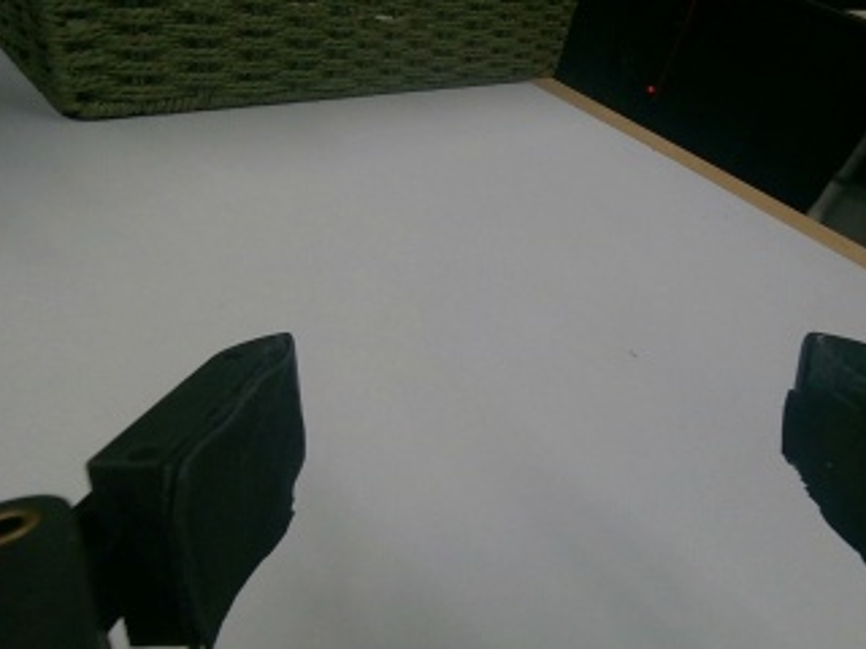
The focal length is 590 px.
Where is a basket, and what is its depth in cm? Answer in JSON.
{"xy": [285, 47], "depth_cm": 32.7}
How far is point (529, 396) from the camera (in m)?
0.217
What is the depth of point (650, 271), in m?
0.310
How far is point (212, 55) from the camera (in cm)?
30.2
